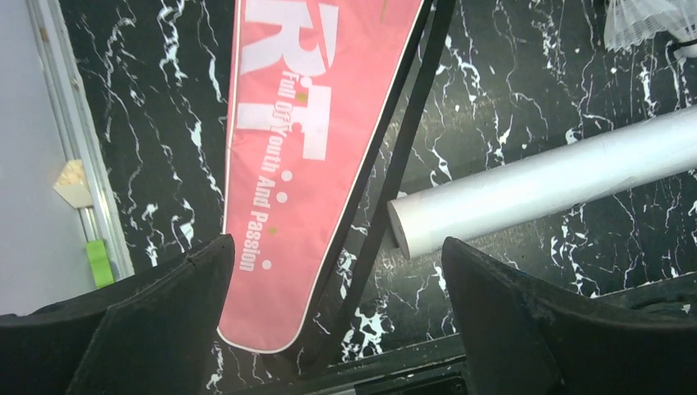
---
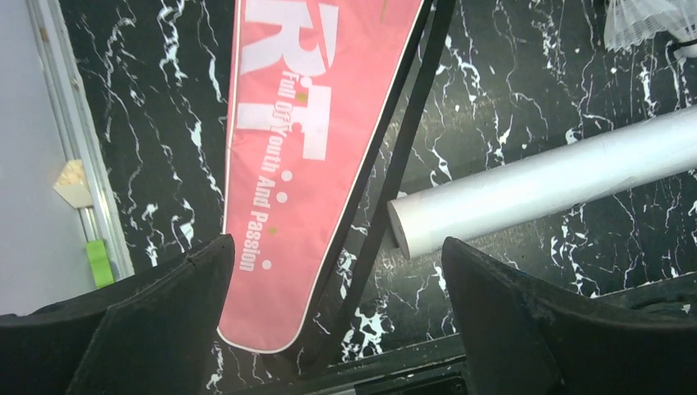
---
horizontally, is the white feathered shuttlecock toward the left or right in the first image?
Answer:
right
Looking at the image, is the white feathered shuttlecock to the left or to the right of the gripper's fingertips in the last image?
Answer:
right
